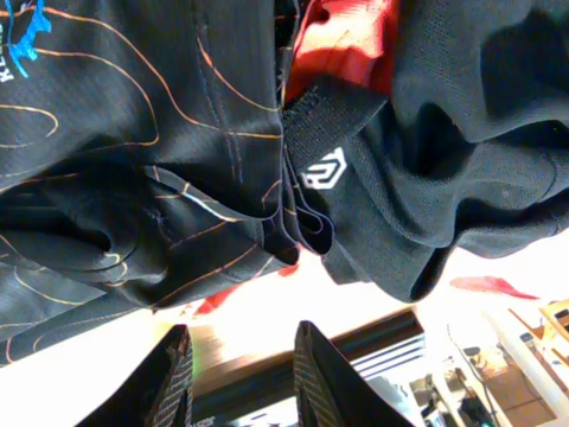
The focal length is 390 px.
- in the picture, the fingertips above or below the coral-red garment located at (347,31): Below.
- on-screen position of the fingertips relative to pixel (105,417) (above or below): Above.
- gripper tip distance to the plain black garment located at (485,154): 10.6 centimetres.
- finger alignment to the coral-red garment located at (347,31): Right by 3.2 centimetres, then up by 7.3 centimetres.
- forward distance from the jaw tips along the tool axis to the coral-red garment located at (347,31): 5.7 centimetres.
